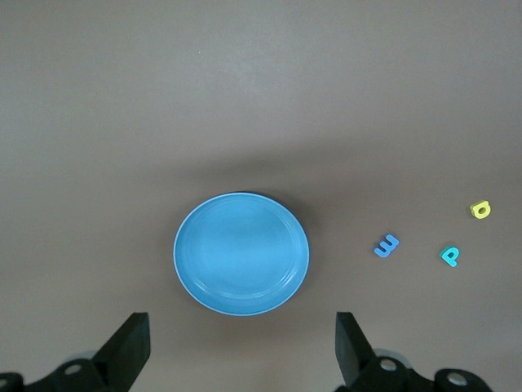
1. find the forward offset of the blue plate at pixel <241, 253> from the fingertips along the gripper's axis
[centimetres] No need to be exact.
31 cm
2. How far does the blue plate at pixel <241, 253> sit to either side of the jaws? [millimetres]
Left by 23 mm
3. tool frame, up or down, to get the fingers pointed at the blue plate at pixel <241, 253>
Down
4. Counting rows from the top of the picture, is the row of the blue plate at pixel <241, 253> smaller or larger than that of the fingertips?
Smaller
